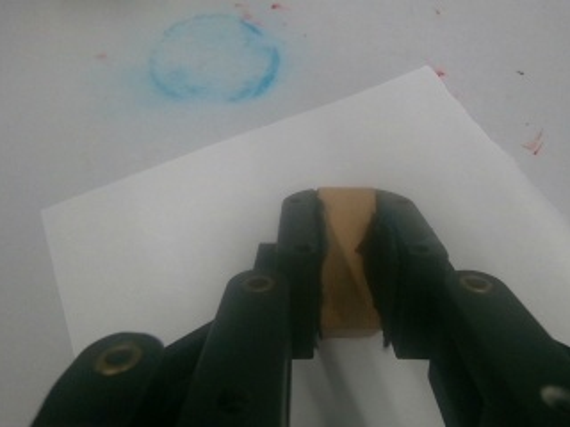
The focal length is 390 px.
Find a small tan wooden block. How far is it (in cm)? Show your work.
Pixel: (348, 276)
Edges: (346, 187), (350, 336)
Span in pixels = √((350 - 346)² + (336 - 187)²) = 149 px
True span ≈ 3.6 cm
Distance = focal length × true span / span in pixels = 390 × 3.6 / 149 = 9.4 cm
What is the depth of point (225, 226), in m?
0.118
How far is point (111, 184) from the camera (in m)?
0.123
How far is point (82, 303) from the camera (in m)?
0.108
